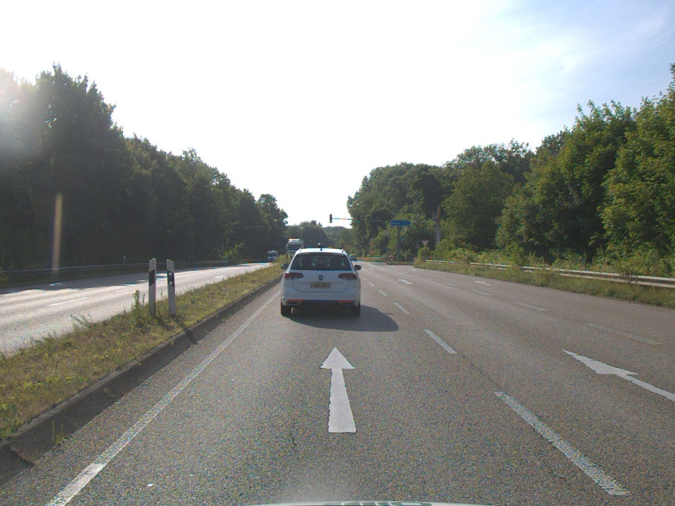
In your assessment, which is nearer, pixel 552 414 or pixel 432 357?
pixel 552 414

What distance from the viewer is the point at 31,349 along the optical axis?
28.3 feet

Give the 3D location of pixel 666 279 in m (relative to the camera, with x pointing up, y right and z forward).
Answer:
(-0.75, 9.80, 20.22)

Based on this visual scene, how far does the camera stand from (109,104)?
52.1 m

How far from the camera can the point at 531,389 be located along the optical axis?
24.5 feet

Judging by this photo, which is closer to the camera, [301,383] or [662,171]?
[301,383]

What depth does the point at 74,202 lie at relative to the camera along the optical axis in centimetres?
5304

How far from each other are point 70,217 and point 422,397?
49096mm

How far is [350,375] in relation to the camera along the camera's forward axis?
818 cm

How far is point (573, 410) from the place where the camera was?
6601 mm

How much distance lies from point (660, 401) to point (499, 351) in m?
3.55

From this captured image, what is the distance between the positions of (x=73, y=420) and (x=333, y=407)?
235 cm

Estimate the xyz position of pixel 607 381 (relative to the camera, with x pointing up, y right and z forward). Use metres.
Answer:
(-1.45, 3.18, 8.04)

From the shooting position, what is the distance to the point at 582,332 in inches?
502

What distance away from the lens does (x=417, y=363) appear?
922cm

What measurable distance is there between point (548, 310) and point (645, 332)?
4.43 metres

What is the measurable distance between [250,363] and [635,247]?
2188 centimetres

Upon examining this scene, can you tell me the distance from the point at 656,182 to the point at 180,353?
2290 cm

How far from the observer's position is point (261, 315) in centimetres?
1509

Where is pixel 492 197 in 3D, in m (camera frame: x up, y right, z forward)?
(5.97, 17.70, 77.68)

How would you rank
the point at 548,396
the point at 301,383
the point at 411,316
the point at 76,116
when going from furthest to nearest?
1. the point at 76,116
2. the point at 411,316
3. the point at 301,383
4. the point at 548,396

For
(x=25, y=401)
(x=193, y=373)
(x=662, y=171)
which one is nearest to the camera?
(x=25, y=401)

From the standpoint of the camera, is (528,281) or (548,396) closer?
(548,396)
